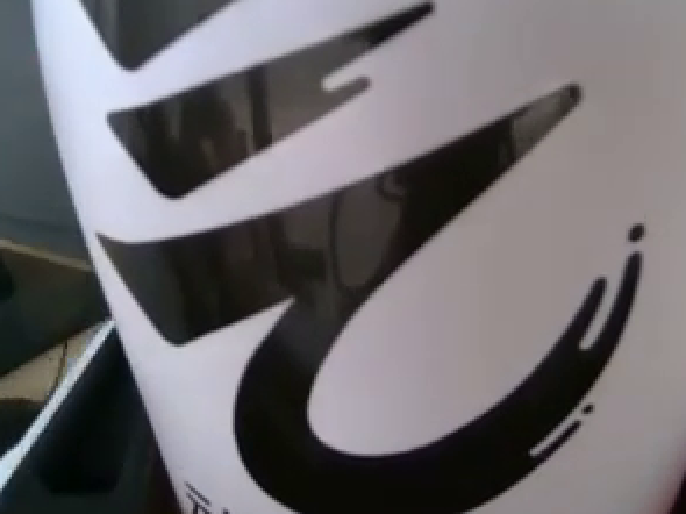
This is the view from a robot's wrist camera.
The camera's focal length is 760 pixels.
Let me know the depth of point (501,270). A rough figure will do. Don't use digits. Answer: six centimetres
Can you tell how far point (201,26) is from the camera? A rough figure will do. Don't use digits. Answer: five centimetres
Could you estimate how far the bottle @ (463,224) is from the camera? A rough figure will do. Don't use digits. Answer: six centimetres
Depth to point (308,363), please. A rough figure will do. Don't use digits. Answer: six centimetres
